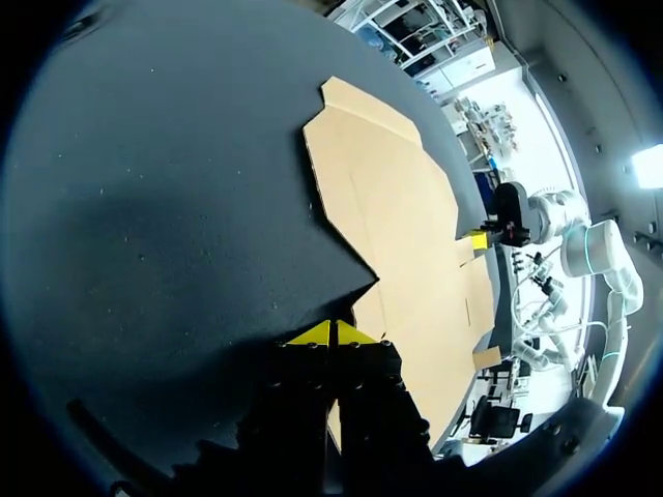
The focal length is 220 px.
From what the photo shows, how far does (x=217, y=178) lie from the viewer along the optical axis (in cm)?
8.4

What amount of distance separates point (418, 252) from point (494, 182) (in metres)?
4.27

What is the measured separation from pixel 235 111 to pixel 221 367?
0.12 meters

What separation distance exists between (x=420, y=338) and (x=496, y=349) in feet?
0.68

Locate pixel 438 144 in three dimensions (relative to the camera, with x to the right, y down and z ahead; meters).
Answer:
(0.199, -0.187, 0.349)

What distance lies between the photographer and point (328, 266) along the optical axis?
115 millimetres

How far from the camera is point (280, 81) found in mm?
123

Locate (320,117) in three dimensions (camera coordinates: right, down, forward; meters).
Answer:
(-0.009, -0.089, 0.136)

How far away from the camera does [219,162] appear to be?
0.283 feet

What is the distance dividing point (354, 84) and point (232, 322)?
0.807 ft

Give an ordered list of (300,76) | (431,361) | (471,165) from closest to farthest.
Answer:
(300,76), (431,361), (471,165)

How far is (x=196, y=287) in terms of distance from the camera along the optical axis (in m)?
0.07

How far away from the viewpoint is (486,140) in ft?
10.79

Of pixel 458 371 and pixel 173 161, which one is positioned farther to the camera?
pixel 458 371

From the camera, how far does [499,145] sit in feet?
10.32

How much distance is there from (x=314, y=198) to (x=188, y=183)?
68 mm

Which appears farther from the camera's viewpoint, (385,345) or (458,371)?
(458,371)

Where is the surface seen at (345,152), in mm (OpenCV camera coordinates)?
(8, -63, 144)

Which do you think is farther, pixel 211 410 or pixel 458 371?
pixel 458 371

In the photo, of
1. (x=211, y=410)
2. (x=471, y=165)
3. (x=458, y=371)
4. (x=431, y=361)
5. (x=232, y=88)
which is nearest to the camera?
(x=211, y=410)

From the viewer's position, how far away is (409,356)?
0.14 meters

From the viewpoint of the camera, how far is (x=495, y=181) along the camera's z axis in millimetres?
3096

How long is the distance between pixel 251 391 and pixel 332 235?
0.09m
